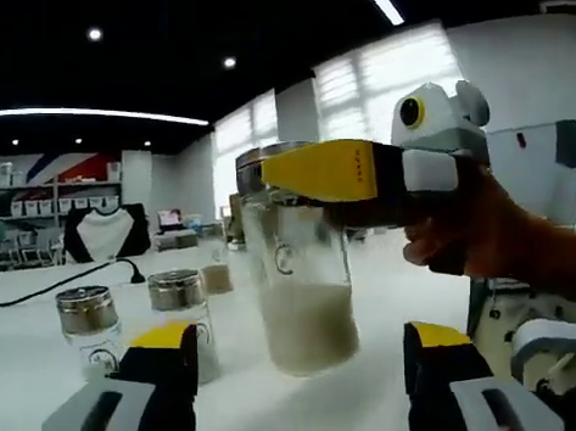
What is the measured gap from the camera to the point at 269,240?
11.4 centimetres

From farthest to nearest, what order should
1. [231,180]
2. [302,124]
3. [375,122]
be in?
[231,180], [302,124], [375,122]

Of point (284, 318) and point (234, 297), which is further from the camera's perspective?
point (234, 297)

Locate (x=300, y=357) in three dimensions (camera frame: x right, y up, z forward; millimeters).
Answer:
(5, -69, 111)

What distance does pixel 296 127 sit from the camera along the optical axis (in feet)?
9.837

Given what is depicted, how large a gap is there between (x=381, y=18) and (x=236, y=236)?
2.727 metres

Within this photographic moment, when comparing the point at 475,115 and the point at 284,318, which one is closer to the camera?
the point at 284,318

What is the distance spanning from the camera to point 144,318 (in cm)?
29.4

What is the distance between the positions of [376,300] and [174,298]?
256mm

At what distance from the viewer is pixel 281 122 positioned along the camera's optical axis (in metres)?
3.157

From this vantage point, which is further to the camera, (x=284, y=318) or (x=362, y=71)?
(x=362, y=71)

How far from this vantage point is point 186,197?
502.1cm

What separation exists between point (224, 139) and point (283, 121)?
137.1 centimetres

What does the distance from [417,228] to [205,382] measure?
0.197 meters

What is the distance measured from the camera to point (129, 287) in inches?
17.70

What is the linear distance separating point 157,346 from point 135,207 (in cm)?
123.5

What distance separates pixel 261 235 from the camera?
0.116 m

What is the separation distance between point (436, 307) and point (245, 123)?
3.870m

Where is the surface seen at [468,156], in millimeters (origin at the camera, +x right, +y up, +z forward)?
(118, 39, 135)

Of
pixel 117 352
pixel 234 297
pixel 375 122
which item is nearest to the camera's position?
pixel 117 352

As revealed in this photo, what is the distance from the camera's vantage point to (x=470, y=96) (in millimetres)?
140

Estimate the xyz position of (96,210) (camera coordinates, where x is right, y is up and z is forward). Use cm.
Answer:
(-95.4, 2.6, 101.5)

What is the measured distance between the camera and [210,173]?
4404mm
